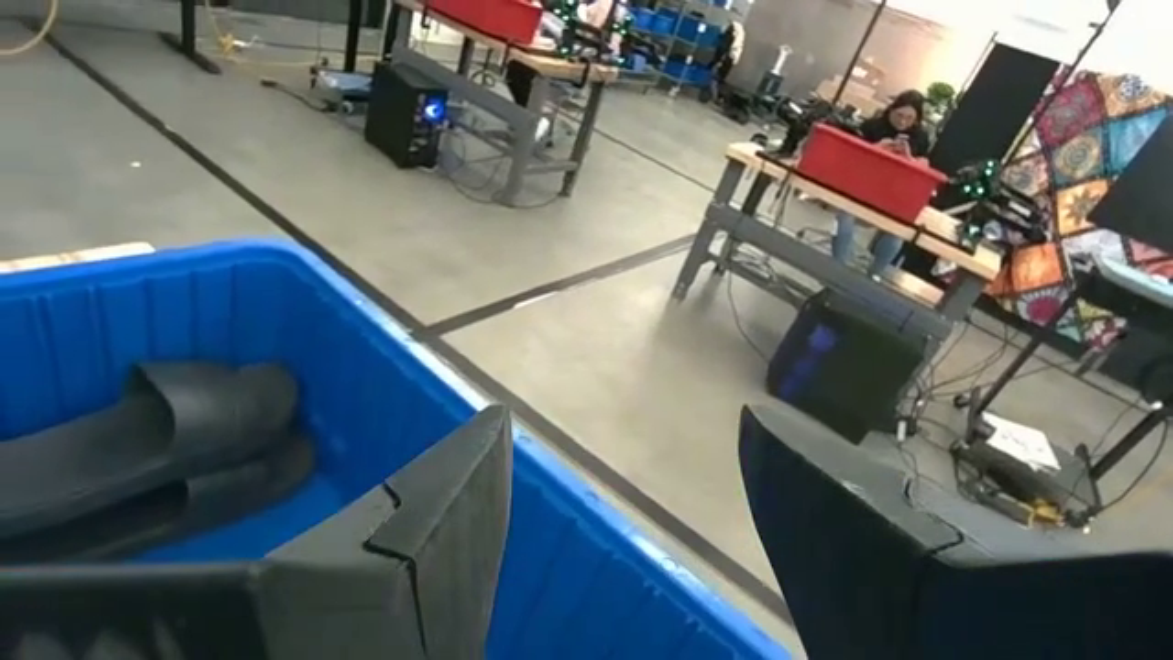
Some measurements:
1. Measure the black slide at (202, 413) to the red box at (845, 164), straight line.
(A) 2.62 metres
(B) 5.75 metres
(A)
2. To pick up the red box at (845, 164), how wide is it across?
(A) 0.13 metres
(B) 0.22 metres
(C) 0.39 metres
(B)
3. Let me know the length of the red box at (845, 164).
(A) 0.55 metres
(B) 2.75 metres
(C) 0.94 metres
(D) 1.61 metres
(A)
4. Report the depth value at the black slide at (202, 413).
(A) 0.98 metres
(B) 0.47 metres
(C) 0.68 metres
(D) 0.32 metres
(B)
